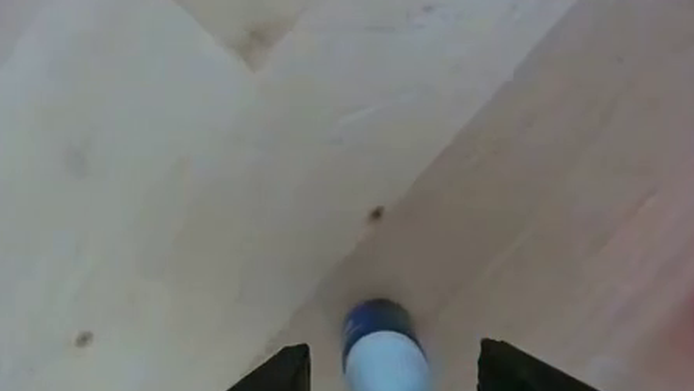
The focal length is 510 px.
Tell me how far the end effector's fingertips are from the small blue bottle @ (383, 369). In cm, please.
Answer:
1.3 centimetres
